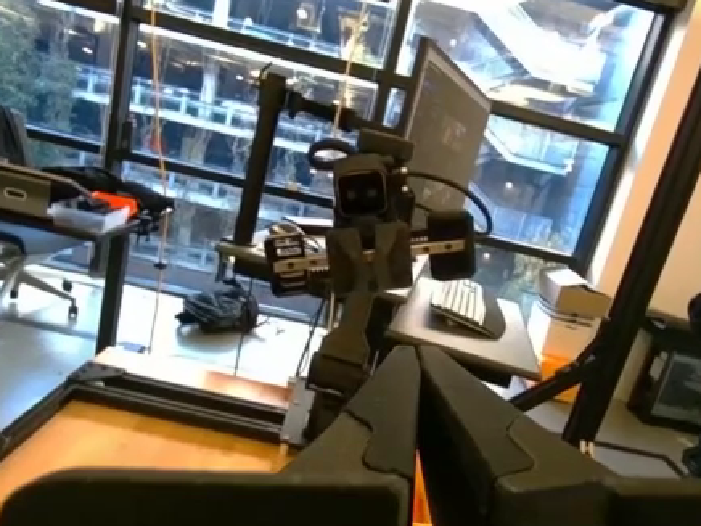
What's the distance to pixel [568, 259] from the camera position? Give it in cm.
Roughly 365.7 centimeters

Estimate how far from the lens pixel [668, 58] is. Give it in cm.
Roughly 314.5 centimeters

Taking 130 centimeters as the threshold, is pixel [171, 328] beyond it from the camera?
Yep

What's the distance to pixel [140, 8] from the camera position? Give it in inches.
Roughly 132.0 inches

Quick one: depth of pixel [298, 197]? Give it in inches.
Roughly 135.5 inches

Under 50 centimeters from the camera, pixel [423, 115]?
Nope

